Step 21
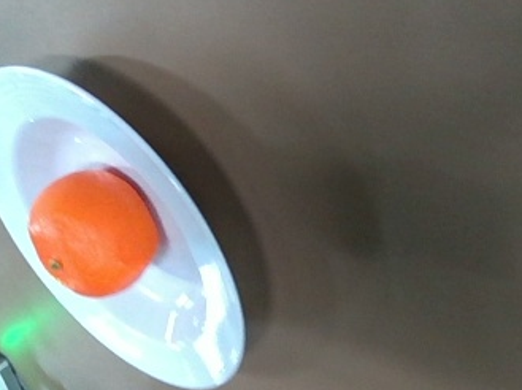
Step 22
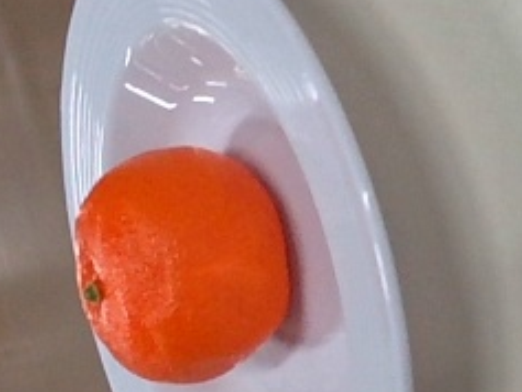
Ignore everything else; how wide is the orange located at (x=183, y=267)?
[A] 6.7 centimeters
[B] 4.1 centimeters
A
